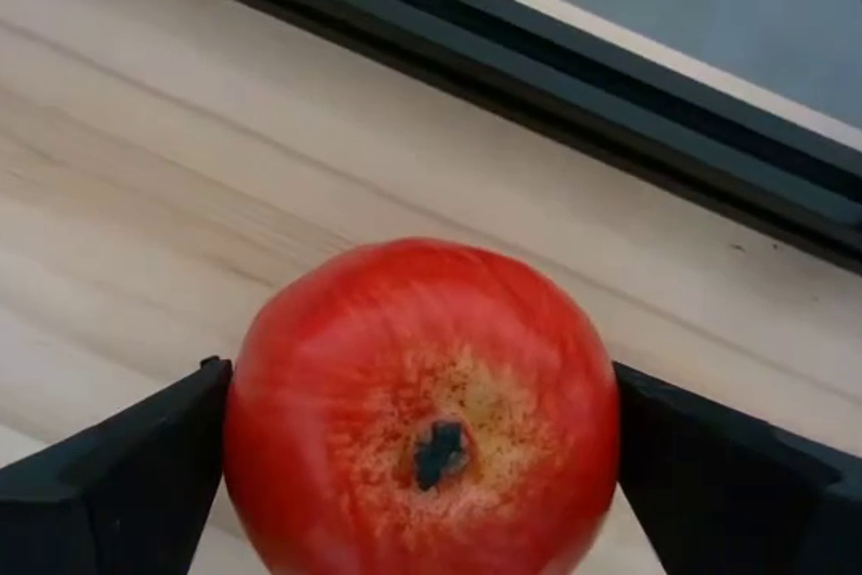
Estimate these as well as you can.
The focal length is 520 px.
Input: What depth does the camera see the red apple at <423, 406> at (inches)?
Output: 3.0 in
